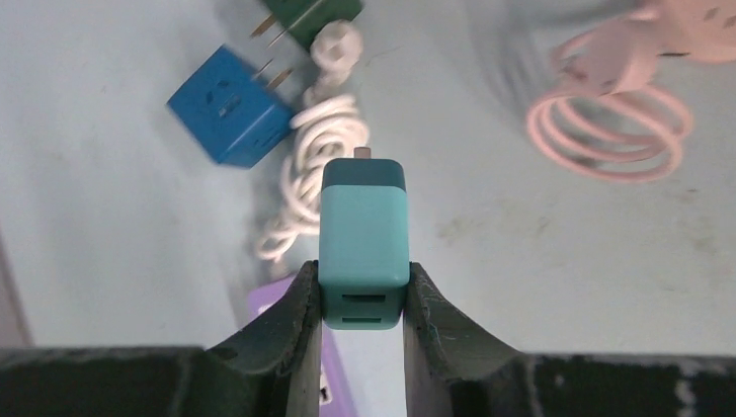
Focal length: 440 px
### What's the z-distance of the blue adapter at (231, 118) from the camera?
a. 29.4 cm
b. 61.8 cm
a

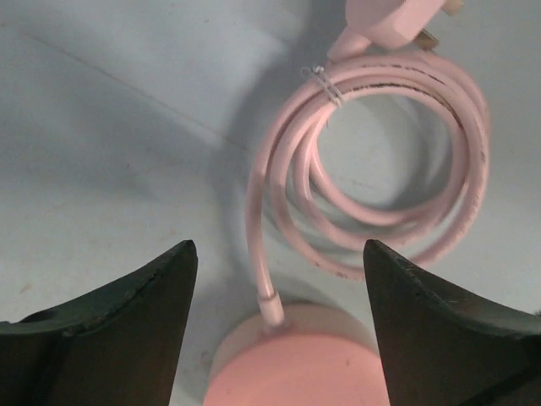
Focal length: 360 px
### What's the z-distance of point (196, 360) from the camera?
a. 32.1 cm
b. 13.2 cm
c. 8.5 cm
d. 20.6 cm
d

